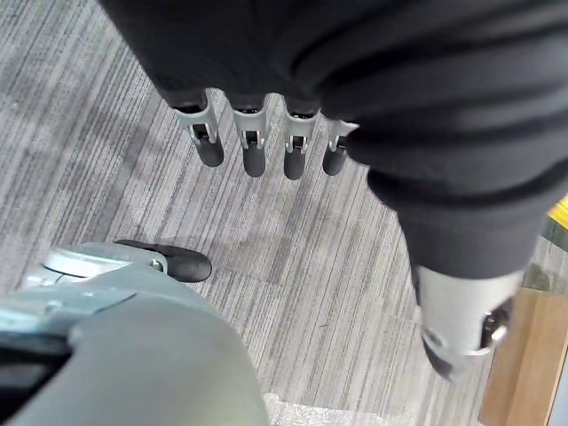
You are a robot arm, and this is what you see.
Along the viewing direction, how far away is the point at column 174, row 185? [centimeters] 56.4
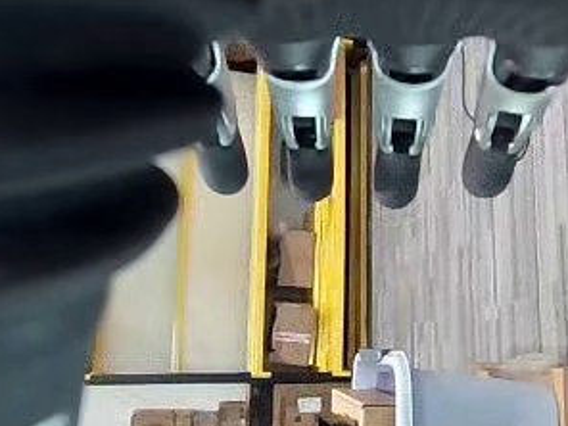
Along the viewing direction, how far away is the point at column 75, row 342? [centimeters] 8.0
